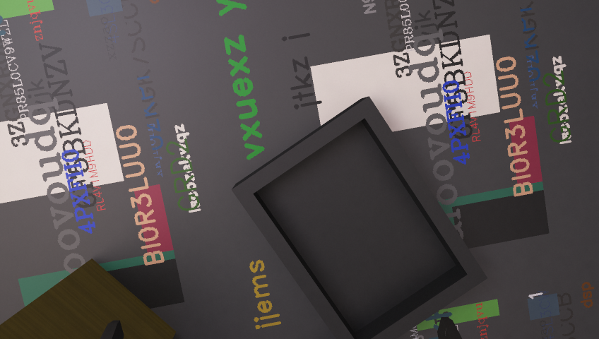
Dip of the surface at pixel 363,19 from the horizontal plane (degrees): 0
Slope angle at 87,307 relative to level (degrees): 90
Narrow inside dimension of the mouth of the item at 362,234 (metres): 0.070
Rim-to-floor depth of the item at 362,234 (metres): 0.017
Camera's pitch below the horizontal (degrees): 84
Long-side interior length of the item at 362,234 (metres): 0.102
